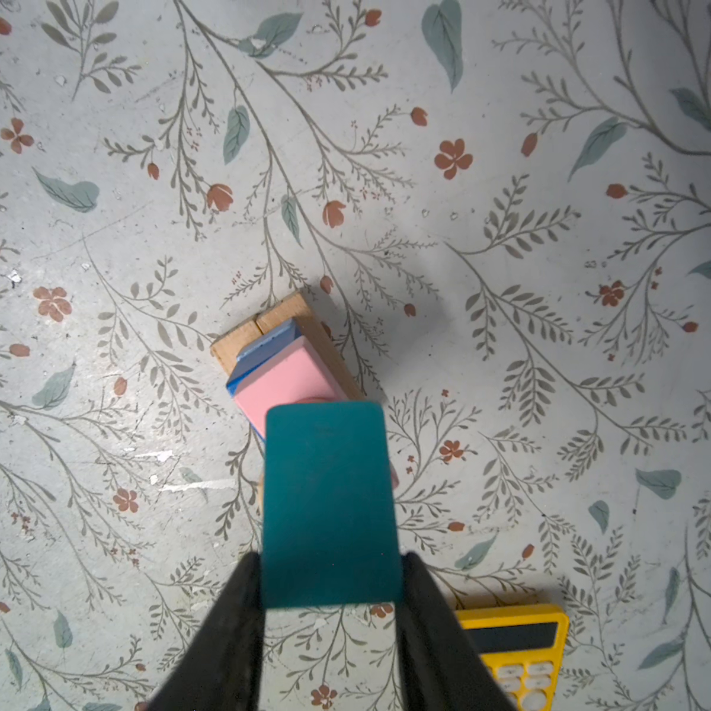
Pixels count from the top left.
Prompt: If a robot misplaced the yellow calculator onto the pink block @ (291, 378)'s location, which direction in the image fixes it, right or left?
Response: right

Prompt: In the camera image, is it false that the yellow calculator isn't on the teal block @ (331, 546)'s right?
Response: yes

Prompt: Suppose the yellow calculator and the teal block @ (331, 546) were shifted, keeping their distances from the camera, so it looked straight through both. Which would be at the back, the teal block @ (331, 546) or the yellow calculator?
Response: the yellow calculator

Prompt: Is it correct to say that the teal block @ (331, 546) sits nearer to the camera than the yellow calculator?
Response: yes

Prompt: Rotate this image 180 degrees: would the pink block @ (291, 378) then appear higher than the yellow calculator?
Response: no

